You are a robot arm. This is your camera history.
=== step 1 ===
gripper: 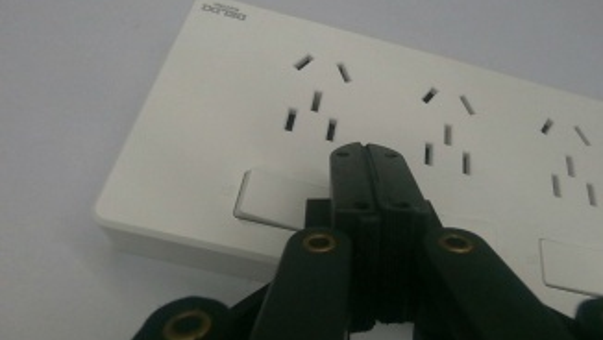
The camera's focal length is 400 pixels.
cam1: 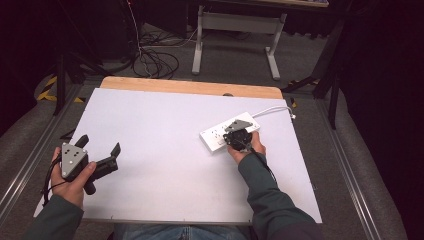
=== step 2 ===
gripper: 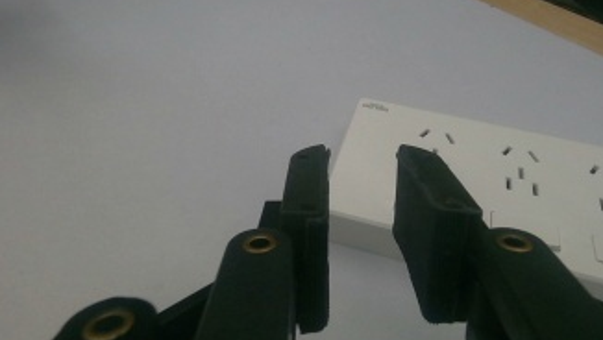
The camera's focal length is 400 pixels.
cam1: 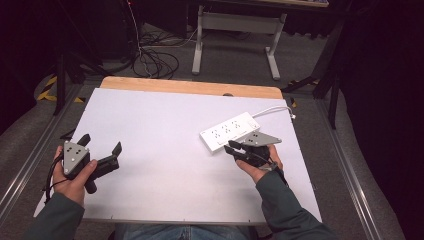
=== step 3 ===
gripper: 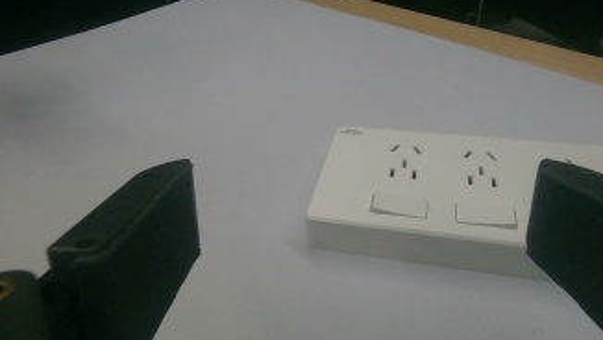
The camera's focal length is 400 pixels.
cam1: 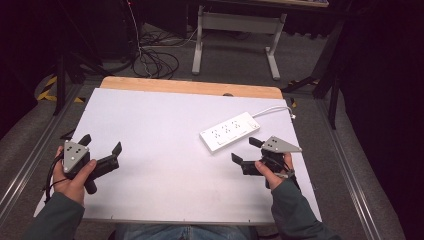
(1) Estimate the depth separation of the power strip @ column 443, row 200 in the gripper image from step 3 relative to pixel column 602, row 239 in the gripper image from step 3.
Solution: 13.9 cm
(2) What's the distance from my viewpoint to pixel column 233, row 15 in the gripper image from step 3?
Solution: 53.8 cm
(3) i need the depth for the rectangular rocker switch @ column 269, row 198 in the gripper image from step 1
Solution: 10.7 cm
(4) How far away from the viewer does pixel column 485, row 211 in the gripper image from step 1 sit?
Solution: 11.7 cm
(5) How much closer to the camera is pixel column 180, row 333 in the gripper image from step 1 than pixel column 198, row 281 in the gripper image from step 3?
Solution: 16.0 cm
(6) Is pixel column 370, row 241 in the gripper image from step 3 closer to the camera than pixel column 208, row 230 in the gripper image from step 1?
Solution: no
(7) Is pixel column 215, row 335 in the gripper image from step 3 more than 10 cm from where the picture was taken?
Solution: yes
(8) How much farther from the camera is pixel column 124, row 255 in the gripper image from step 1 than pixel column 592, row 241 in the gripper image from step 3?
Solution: 4.4 cm
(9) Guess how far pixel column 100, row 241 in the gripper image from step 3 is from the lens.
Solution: 6.3 cm
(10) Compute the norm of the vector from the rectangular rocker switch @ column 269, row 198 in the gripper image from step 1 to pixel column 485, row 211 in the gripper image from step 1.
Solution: 6.4 cm
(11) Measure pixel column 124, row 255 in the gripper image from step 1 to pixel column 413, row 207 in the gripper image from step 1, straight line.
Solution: 8.7 cm
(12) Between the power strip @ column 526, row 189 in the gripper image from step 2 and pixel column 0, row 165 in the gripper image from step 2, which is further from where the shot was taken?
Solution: pixel column 0, row 165 in the gripper image from step 2
